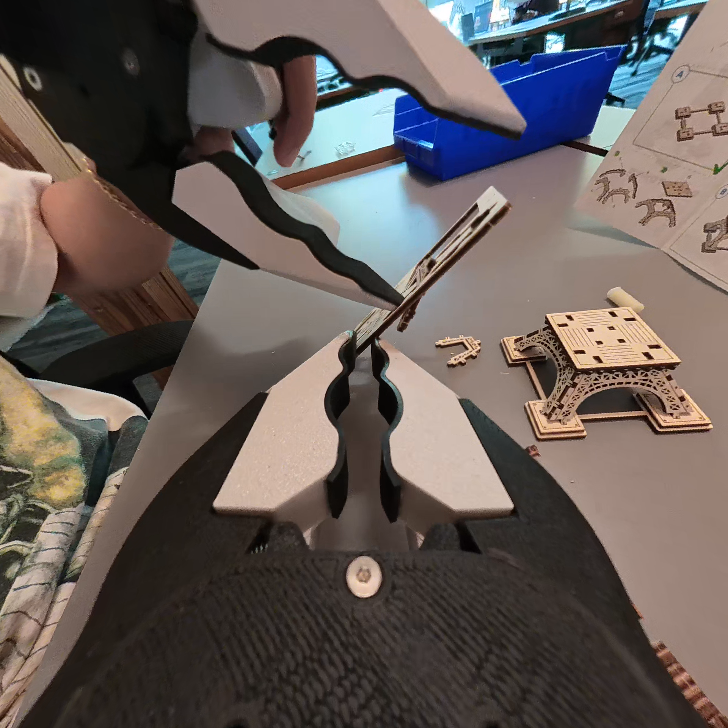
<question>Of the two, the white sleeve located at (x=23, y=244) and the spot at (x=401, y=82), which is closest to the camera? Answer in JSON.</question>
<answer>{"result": "spot at (x=401, y=82)"}</answer>
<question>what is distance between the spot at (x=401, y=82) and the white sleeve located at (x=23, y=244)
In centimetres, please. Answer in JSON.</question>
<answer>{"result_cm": 35.3}</answer>
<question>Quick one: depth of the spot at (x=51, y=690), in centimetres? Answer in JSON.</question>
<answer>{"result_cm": 4.2}</answer>
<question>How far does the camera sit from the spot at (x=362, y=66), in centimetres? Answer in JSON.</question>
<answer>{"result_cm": 8.3}</answer>
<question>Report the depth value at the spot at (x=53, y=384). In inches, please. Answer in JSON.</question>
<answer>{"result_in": 12.6}</answer>
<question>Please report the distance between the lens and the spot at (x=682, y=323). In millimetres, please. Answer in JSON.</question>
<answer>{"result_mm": 211}</answer>
